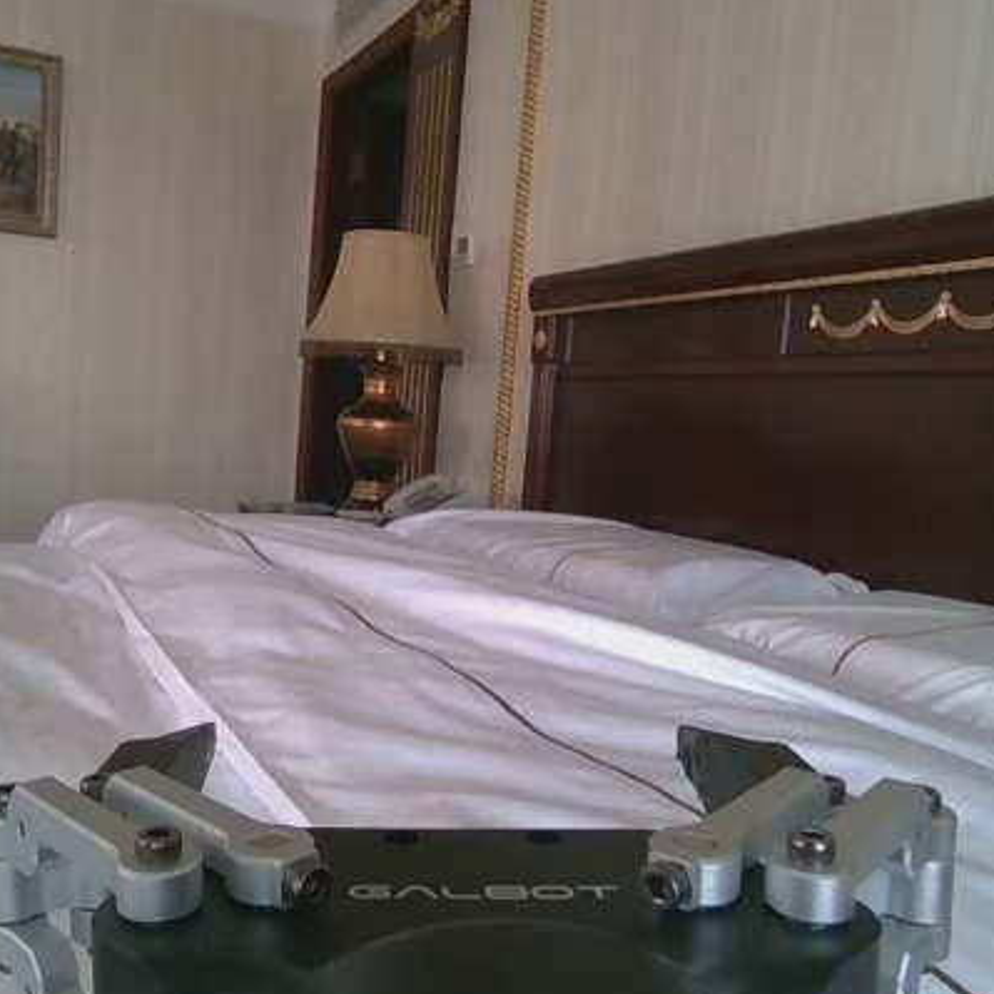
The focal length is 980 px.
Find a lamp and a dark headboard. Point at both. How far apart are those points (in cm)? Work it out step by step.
Lamp: at (382, 300), depth ≈ 243.6 cm
Dark headboard: at (947, 399), depth ≈ 130.0 cm
Offset in the image plane ≈ 87.3 cm
Depth offset = 243.6 − 130.0 = 113.6 cm
Distance = √(offset in the image plane² + depth offset²) = √(87.3² + 113.6²) = 143.3 cm
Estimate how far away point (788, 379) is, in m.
1.552
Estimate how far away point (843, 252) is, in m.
1.431
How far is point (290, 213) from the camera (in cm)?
370.1
